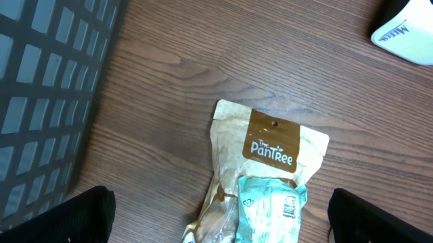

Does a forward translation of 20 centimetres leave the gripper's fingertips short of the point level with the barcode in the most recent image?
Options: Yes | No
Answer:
No
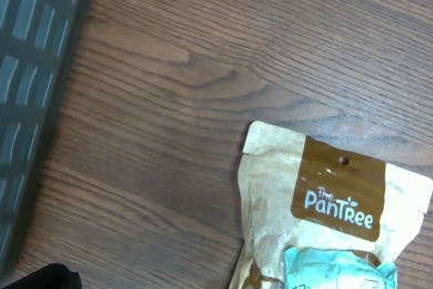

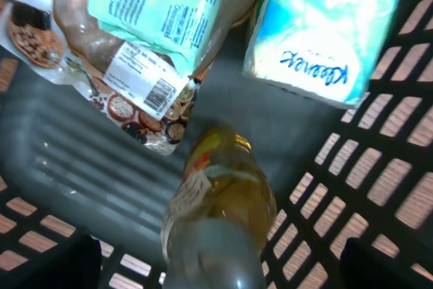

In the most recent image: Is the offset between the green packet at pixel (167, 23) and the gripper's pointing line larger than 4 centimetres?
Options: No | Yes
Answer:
Yes
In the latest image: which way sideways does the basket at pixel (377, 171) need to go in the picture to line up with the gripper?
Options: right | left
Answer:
left
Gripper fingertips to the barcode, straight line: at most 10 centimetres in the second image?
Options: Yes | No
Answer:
No
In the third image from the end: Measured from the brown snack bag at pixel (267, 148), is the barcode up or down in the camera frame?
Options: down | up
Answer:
down
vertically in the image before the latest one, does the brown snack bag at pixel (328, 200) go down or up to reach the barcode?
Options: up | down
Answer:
down
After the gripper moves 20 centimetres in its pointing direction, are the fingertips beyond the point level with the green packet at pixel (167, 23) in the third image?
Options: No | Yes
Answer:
Yes
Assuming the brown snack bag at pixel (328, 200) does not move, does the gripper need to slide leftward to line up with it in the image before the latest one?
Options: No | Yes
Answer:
No
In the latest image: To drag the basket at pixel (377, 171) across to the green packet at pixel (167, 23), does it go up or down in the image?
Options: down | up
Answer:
up
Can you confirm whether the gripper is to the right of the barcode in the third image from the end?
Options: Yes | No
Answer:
No
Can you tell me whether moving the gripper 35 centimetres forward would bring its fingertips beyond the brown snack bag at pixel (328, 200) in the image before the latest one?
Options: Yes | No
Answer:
Yes
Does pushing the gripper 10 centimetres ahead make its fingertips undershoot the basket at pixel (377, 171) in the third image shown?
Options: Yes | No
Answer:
No
